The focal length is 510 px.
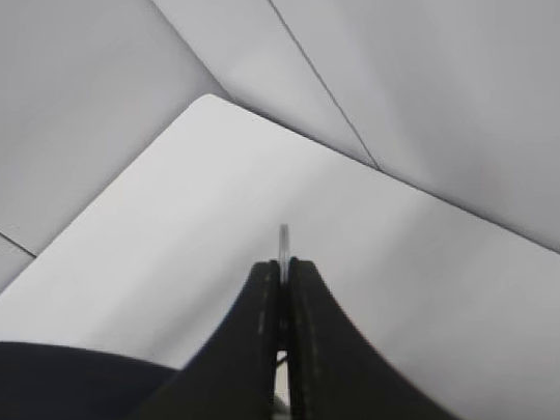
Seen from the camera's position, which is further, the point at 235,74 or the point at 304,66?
the point at 235,74

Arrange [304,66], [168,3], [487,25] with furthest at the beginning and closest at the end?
[168,3], [304,66], [487,25]

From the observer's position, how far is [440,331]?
30.2cm

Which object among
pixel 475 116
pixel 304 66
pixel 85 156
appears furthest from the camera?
pixel 85 156

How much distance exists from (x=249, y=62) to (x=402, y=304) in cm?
27.6

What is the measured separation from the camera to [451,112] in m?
0.251

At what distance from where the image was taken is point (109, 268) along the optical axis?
585 millimetres

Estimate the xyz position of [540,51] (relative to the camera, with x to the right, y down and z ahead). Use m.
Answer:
(0.088, -0.054, 0.170)

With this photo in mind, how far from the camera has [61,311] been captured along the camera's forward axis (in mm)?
587

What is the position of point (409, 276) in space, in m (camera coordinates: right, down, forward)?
(0.085, 0.044, 0.338)

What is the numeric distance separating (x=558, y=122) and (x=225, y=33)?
344 millimetres

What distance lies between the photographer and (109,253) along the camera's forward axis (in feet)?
1.989

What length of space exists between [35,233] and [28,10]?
0.289 m

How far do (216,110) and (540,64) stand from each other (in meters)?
0.539

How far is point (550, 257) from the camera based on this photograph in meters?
0.288

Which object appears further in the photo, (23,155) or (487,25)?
(23,155)

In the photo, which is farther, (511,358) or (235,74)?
(235,74)

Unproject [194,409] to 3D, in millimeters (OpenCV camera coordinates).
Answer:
(-11, 25, 66)

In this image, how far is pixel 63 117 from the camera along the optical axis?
26.16 inches

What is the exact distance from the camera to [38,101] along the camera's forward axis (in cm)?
64.3

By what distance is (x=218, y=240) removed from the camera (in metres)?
0.493

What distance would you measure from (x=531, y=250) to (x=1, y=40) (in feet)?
1.973

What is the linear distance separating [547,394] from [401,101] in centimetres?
16.6
